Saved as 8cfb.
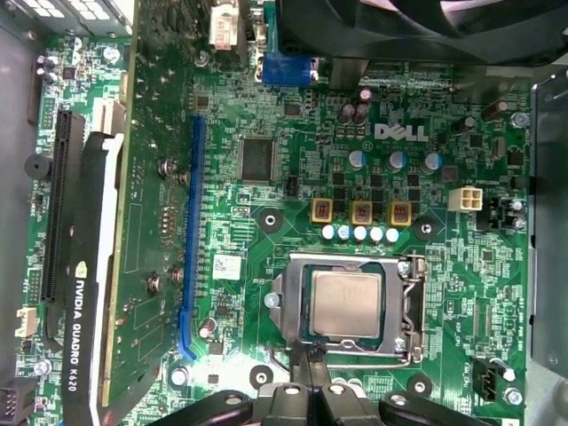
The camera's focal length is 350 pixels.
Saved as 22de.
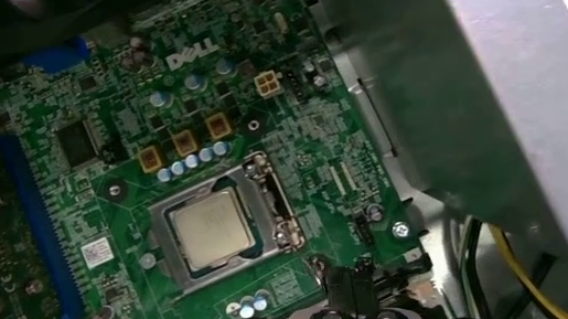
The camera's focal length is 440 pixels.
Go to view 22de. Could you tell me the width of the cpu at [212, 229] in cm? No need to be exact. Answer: 3
